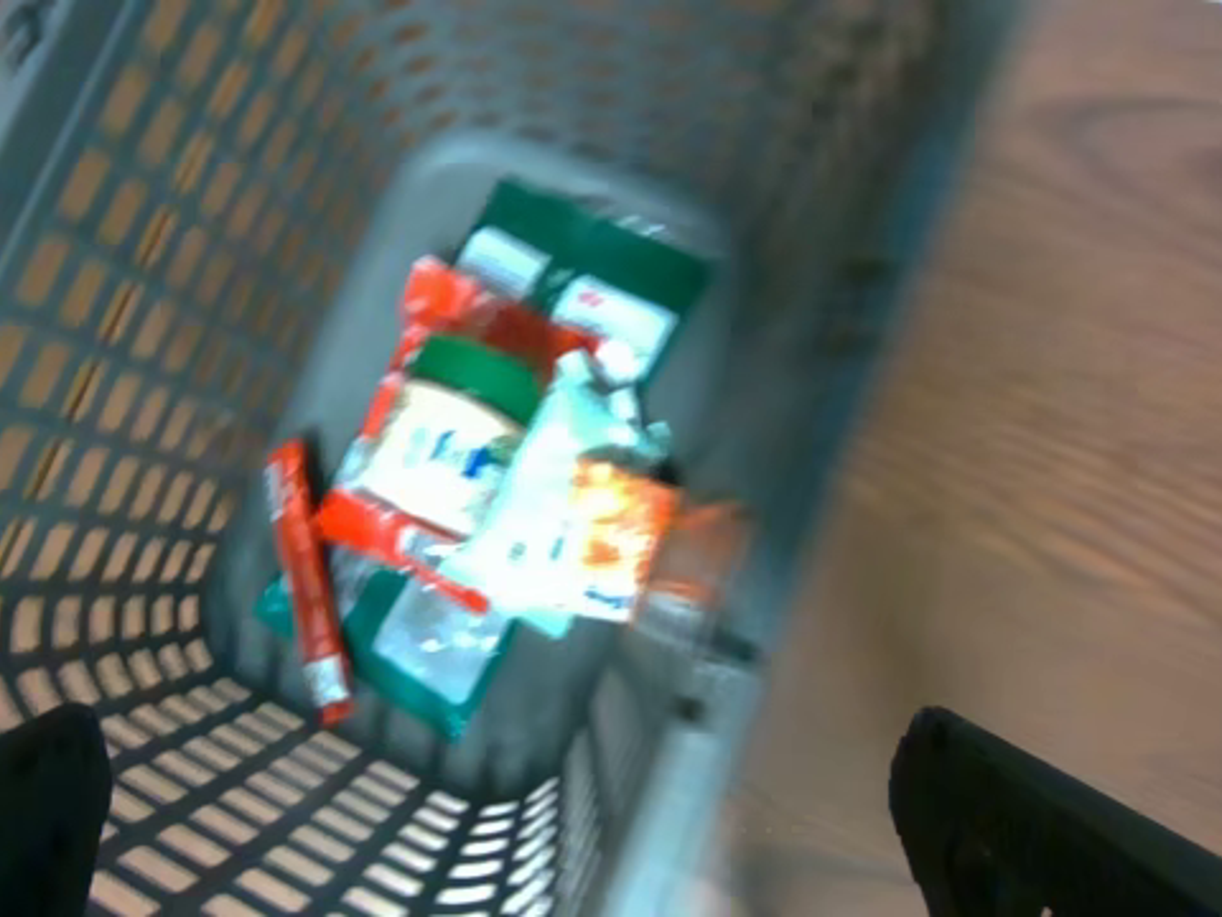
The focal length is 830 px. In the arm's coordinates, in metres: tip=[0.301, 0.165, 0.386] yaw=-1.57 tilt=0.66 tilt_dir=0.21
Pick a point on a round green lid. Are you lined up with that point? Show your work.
Round green lid: pixel (462, 365)
Going straight down, the gripper lands at: (598, 646)
Gap right in the picture ≈ -0.062 m
Gap up in the picture ≈ 0.138 m
Picture right, in the arm's axes = (cos(yaw), sin(yaw)) = (cos(-1.57), sin(-1.57)) = (0.001, -1.000)
Picture up, in the arm's axes = (-sin(yaw), cos(yaw)) = (1.000, 0.001)
Move = gap right · picture right + gap up · picture up = -0.062 · (0.001, -1.000) + 0.138 · (1.000, 0.001) = (0.138, 0.062) m
Target = tip + move = (0.301, 0.165) + (0.138, 0.062) = (0.439, 0.227) m
Length of the move = √(0.138² + 0.062²) = 0.151 m
Lined up (within 0.02 m)? 0.151 ≥ 0.02, so no
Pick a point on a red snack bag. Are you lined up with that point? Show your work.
Red snack bag: pixel (324, 658)
Going straight down, the gripper lands at: (598, 646)
Gap right in the picture ≈ -0.150 m
Gap up in the picture ≈ -0.008 m
Picture right, in the arm's axes = (cos(yaw), sin(yaw)) = (cos(-1.57), sin(-1.57)) = (0.001, -1.000)
Picture up, in the arm's axes = (-sin(yaw), cos(yaw)) = (1.000, 0.001)
Move = gap right · picture right + gap up · picture up = -0.150 · (0.001, -1.000) + (-0.008) · (1.000, 0.001) = (-0.008, 0.150) m
Target = tip + move = (0.301, 0.165) + (-0.008, 0.150) = (0.293, 0.315) m
Length of the move = √((-0.008)² + 0.150²) = 0.150 m
Lined up (within 0.02 m)? 0.150 ≥ 0.02, so no
